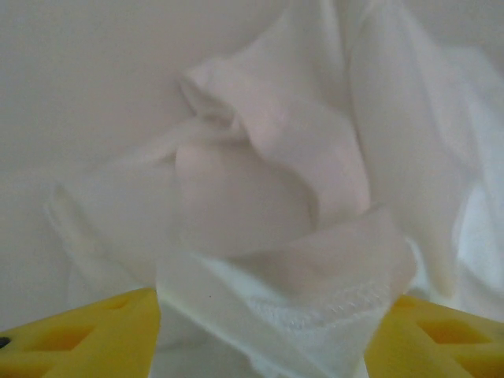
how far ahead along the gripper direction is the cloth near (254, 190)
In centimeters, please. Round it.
6
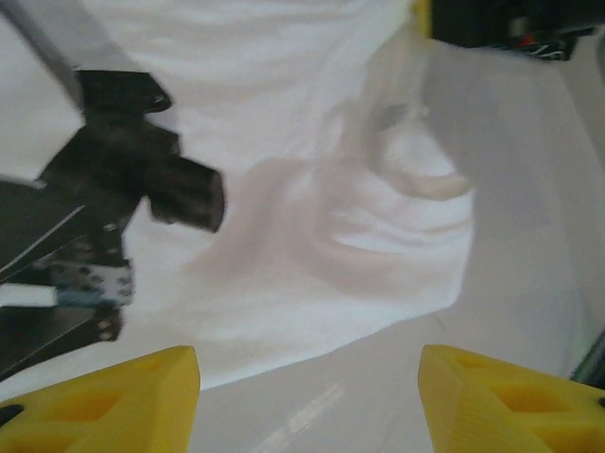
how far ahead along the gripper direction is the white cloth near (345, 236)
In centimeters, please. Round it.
15
